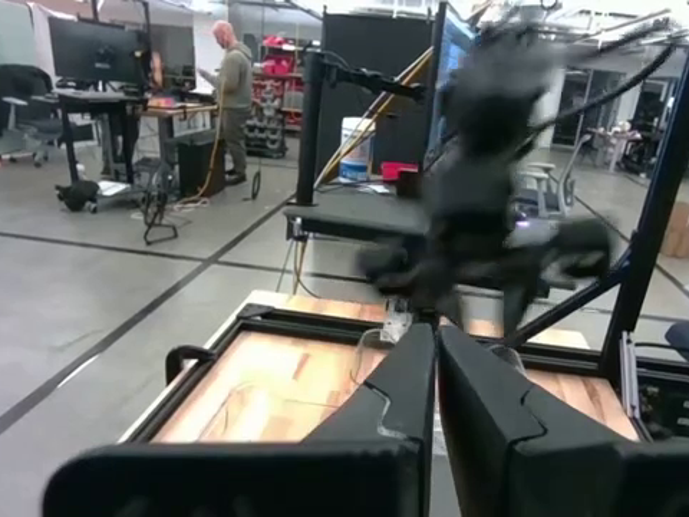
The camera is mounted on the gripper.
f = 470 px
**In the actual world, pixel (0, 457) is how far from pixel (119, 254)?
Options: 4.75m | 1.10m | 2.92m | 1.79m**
1.79m

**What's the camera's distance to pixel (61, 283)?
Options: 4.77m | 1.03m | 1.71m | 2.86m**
2.86m

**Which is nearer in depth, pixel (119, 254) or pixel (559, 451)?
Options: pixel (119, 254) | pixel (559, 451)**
pixel (559, 451)

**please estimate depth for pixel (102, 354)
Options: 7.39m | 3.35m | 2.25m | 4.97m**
2.25m

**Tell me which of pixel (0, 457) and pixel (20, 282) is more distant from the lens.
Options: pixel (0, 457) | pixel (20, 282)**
pixel (20, 282)

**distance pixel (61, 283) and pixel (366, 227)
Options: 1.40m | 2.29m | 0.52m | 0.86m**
2.29m

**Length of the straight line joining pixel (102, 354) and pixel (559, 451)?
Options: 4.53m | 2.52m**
2.52m

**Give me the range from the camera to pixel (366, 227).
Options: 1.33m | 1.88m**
1.33m

